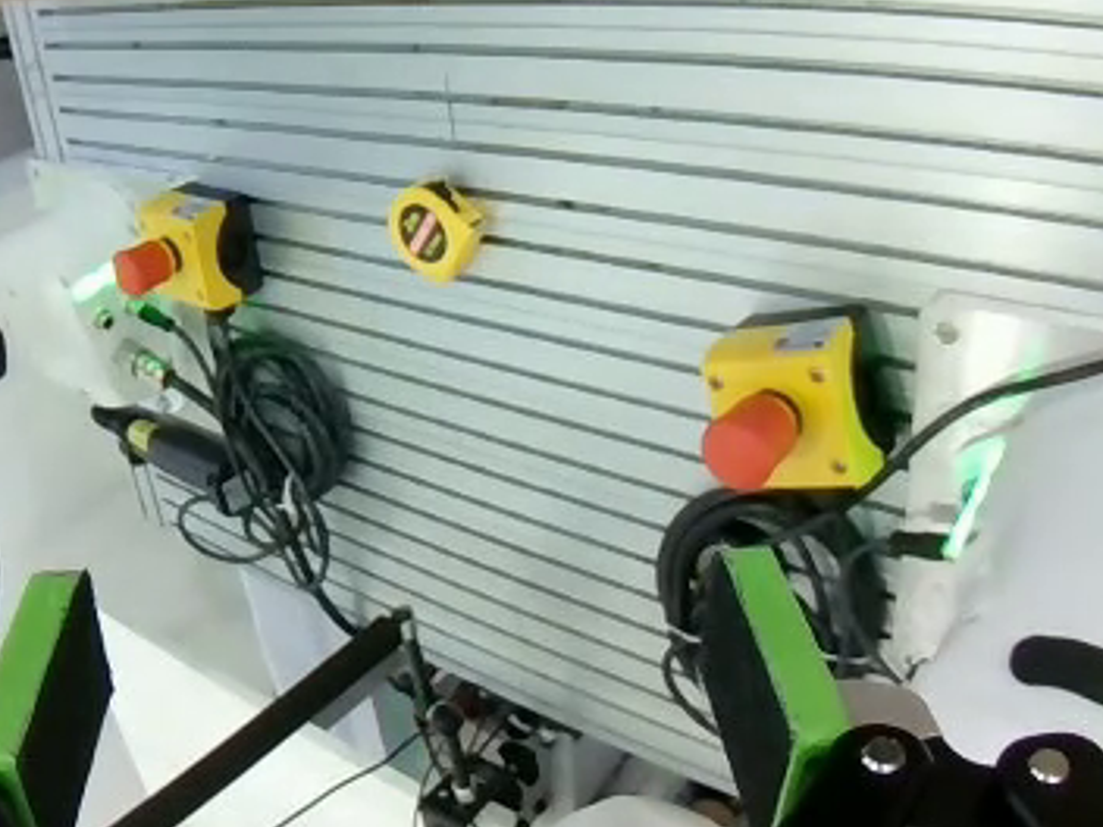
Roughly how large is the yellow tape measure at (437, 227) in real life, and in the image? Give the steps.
Physical size: about 6.3 cm
Edge pixels: (437, 183), (437, 280)
Size in pixels = 280 - 183 = 97 px
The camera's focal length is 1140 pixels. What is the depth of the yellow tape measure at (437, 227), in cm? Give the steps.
Distance = focal length * physical size / size in pixels = 1140 * 6.3 / 97 = 74.0 cm
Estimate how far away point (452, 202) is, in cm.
69.5
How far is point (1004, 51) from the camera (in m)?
0.445
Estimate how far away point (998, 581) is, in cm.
38.1
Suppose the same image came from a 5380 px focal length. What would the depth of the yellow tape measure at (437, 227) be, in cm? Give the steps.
Distance = focal length * physical size / size in pixels = 5380 * 6.3 / 97 = 349.4 cm
